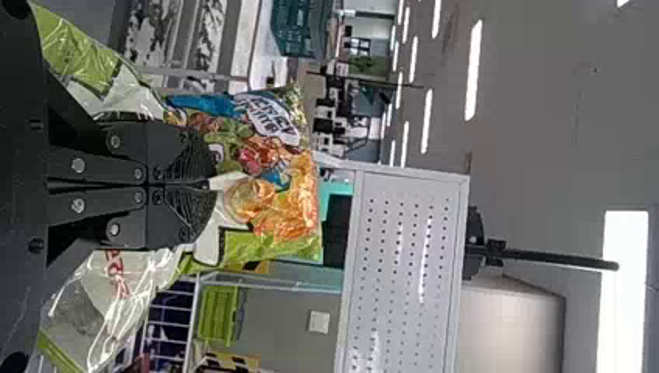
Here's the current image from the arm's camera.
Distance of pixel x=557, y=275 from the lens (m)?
Around 2.193 m.
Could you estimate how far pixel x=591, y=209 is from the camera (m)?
Somewhere near 2.011 m.
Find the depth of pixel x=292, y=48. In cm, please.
Its depth is about 183.3 cm.
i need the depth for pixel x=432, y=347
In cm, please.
It's about 54.4 cm away.
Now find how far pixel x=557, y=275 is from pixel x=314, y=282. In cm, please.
Around 159.5 cm.
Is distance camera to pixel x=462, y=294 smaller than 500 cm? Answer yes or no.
yes
